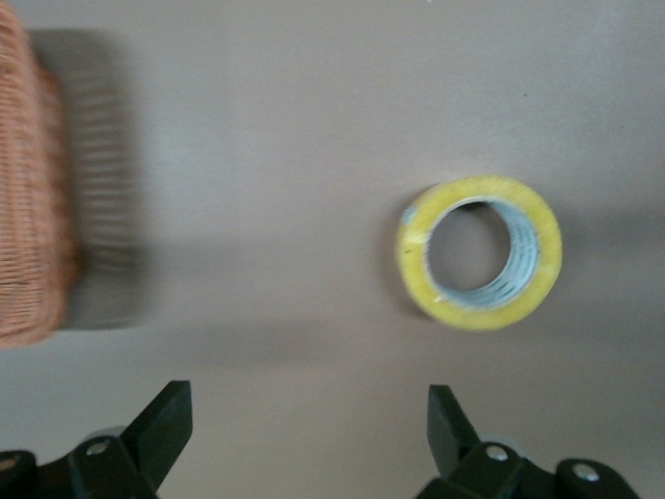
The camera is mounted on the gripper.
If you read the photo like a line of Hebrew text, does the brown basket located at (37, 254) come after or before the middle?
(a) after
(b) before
(a) after
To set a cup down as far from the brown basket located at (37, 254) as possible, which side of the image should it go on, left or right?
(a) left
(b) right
(b) right
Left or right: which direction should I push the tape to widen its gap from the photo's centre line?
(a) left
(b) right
(b) right
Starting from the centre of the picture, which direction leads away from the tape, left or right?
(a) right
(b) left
(b) left
